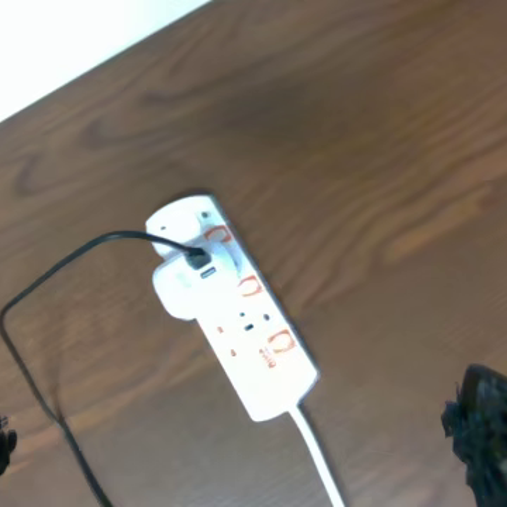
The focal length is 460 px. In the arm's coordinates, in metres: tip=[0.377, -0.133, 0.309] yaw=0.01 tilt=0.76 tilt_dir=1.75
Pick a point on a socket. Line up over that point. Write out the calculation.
Socket: pixel (228, 297)
Going straight down, the gripper lands at: (269, 408)
Error right in the image ≈ -0.032 m
Error up in the image ≈ 0.090 m
Image right, in the arm's axes = (cos(yaw), sin(yaw)) = (cos(0.01), sin(0.01)) = (1.000, 0.010)
Image up, in the arm's axes = (-sin(yaw), cos(yaw)) = (-0.010, 1.000)
Move = error right · image right + error up · image up = -0.032 · (1.000, 0.010) + 0.090 · (-0.010, 1.000) = (-0.033, 0.090) m
Target = tip + move = (0.377, -0.133) + (-0.033, 0.090) = (0.344, -0.043) m
Distance to move = √((-0.033)² + 0.090²) = 0.096 m
Already lined up (within 0.02 m)? 0.096 ≥ 0.02, so no
